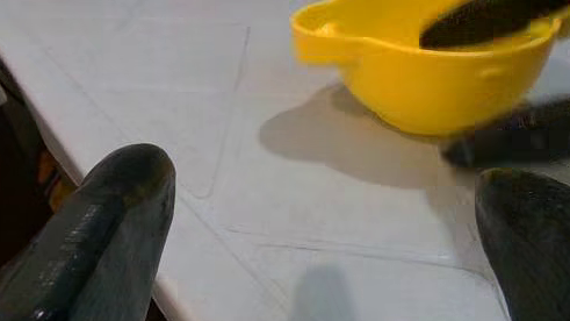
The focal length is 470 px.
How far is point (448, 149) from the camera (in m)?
0.213
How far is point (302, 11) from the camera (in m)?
0.240
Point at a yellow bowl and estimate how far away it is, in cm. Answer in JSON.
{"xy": [421, 101], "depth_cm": 20.7}
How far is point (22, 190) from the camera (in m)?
0.359
